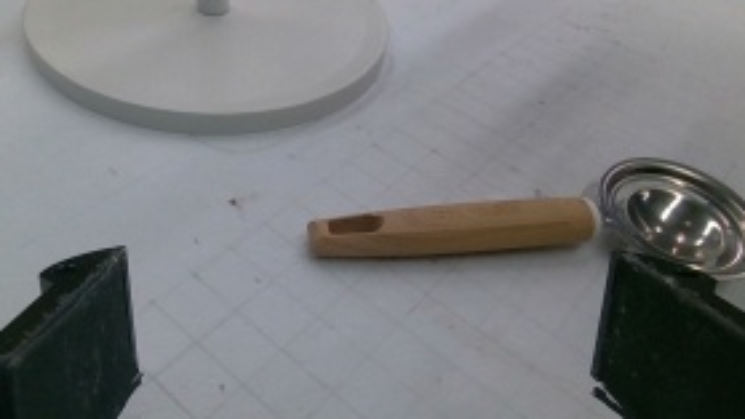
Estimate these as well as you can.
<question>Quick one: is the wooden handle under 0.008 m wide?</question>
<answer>nope</answer>
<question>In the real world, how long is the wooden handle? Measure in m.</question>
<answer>0.120</answer>
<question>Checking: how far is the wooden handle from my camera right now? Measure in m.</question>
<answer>0.235</answer>
